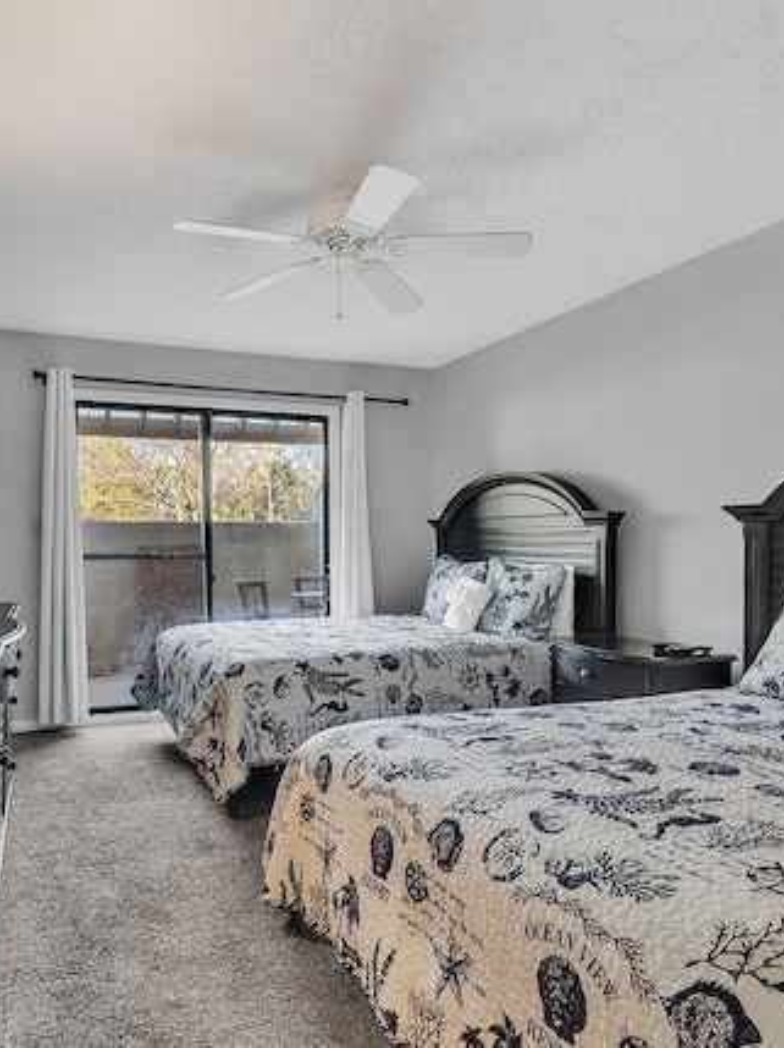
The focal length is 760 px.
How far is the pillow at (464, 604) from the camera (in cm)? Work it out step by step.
Edges: (476, 579), (455, 631)
Actual size: about 31.0 cm
Size in the image = sqrt((476 - 455)^2 + (631 - 579)^2) = 56 px
Depth = focal length * actual size / size in the image = 760 * 31.0 / 56 = 420.7 cm
